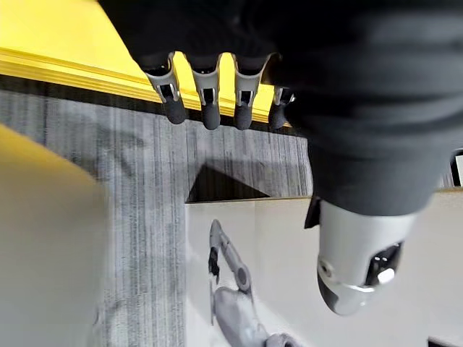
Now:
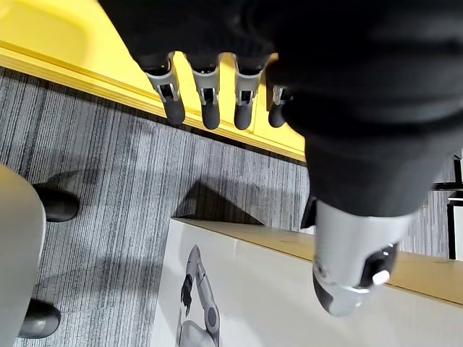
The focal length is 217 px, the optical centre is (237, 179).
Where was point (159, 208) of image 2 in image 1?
[172, 195]
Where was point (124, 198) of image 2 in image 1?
[138, 190]
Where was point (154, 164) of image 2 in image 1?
[160, 154]
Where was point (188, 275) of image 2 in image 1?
[212, 247]
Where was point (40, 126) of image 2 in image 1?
[47, 132]
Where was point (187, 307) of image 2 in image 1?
[216, 276]
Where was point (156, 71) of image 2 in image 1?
on the gripper
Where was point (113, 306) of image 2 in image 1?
[146, 293]
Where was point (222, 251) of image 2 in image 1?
[241, 216]
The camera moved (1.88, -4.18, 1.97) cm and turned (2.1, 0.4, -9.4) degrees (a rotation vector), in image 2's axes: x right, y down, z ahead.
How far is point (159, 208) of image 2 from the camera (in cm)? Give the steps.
In image 1: (172, 195)
Lens distortion: small
Corrected for the turn = (172, 195) rotated by (-2.1, -0.4, 9.4) degrees = (168, 192)
Shift in y = 192 - 208 = -16 px
Pixels from centre = 192 - 179 = 13 px
Depth = (focal length * move down - pixels from centre * move ahead) / shift = (217 * (-4.18) - 13 * 1.97) / (-16) = (-907.06 - 25.61) / (-16) = -932.67 / (-16) = 58.3 cm
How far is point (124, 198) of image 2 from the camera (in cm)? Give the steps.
In image 1: (138, 190)
Lens distortion: small
Corrected for the turn = (138, 190) rotated by (-2.1, -0.4, 9.4) degrees = (135, 181)
Shift in y = 181 - 198 = -17 px
Pixels from centre = 181 - 179 = 2 px
Depth = (focal length * move down - pixels from centre * move ahead) / shift = (217 * (-4.18) - 2 * 1.97) / (-17) = (-907.06 - 3.94) / (-17) = -911 / (-17) = 53.6 cm
